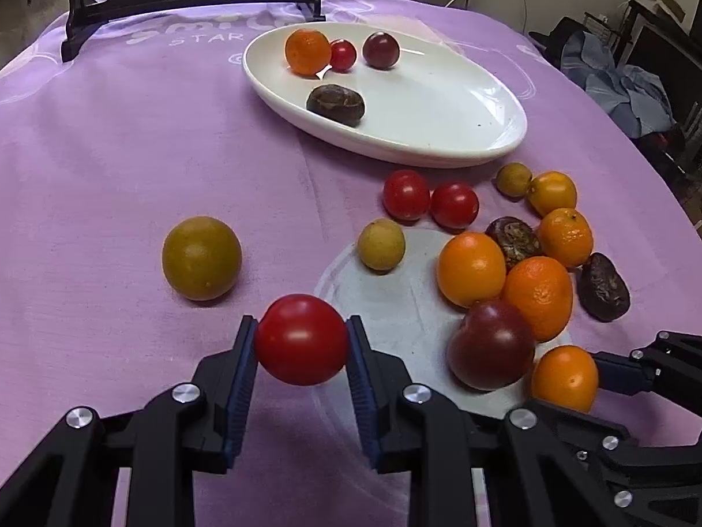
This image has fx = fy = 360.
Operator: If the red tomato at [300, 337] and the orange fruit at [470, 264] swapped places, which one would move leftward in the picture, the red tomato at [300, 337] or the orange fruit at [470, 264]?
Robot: the orange fruit
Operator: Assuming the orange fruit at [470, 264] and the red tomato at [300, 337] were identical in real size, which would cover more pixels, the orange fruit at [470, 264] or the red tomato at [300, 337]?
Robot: the red tomato
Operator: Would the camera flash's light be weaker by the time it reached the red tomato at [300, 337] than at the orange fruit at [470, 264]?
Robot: no
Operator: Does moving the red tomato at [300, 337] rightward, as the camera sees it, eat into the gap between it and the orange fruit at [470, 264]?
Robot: yes
